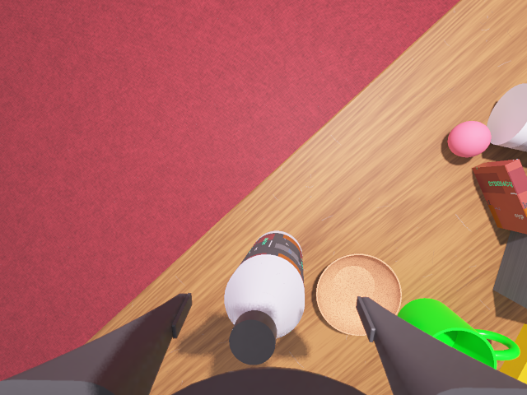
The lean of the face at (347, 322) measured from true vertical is 37 deg.
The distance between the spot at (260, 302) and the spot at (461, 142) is 11.4 inches.
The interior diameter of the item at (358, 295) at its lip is 4.0 inches.
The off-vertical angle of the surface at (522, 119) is 1 deg.
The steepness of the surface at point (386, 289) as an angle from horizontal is 47 deg.
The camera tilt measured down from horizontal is 82 deg.
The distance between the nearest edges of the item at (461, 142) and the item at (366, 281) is 6.2 inches.
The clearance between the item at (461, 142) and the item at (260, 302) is 8.7 inches.
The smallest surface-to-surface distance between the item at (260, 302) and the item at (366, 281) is 0.9 inches.
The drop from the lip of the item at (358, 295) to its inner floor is 1.2 inches.
